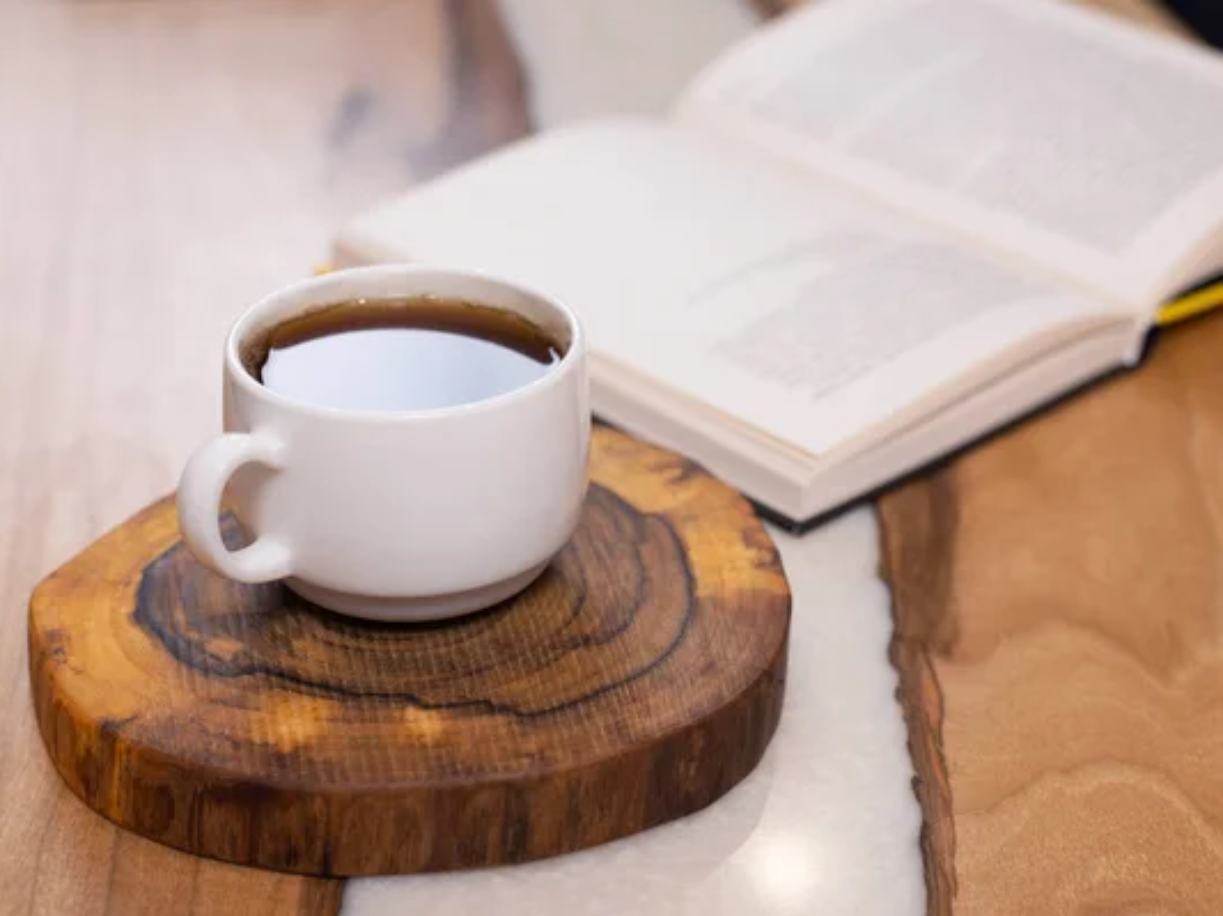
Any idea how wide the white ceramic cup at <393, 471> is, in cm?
7.9 centimeters wide.
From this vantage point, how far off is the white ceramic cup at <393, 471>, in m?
About 0.610 meters.
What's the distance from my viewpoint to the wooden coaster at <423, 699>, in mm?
I'd estimate 619 millimeters.
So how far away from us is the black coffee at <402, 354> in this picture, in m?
That's 0.659 meters.
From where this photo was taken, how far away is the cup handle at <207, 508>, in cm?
61.0 centimeters or so.
